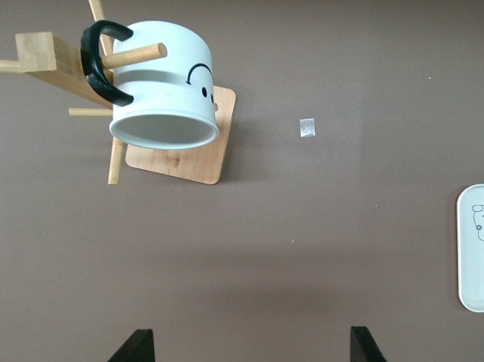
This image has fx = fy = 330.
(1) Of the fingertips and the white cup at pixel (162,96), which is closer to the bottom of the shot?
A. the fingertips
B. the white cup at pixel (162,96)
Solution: A. the fingertips
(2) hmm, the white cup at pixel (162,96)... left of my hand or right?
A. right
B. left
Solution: B. left
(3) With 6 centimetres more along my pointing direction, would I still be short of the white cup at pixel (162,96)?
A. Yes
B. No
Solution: A. Yes
